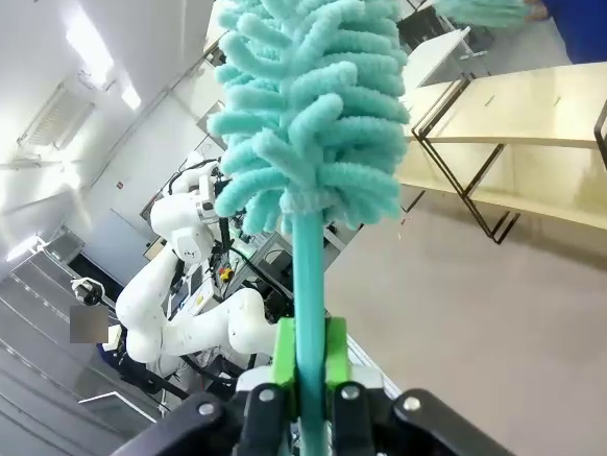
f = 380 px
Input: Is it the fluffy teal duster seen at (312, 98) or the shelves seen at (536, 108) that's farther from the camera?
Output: the shelves
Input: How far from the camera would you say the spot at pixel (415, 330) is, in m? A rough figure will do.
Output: 0.87 m
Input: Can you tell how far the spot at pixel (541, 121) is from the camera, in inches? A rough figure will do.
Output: 18 in
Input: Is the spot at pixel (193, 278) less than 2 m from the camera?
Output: no
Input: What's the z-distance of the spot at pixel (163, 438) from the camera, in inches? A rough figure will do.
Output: 3 in
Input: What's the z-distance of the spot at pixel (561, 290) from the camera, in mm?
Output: 618 mm
